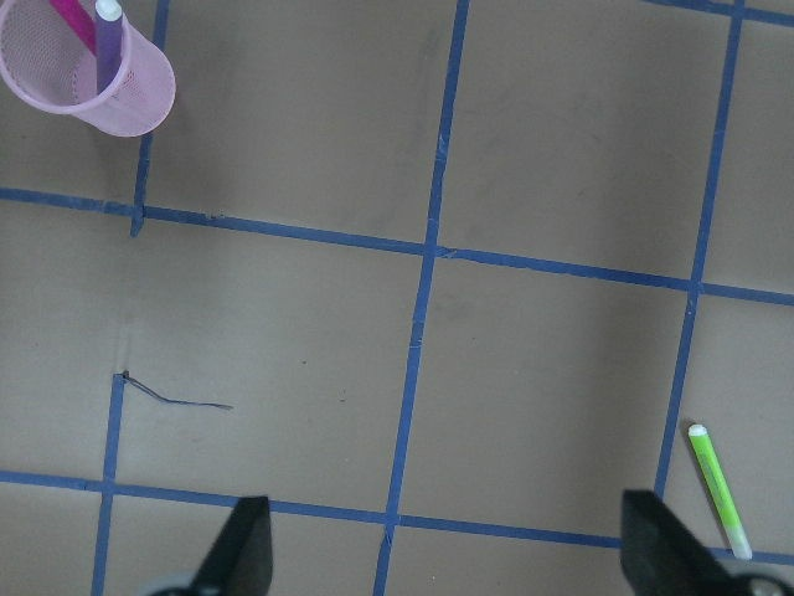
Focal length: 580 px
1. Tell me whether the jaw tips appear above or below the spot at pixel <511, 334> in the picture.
Below.
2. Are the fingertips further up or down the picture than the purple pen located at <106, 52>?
Down.
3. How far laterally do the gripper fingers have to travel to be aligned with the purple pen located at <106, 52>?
Left 20.8 centimetres.
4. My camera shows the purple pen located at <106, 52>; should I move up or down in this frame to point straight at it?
Up.
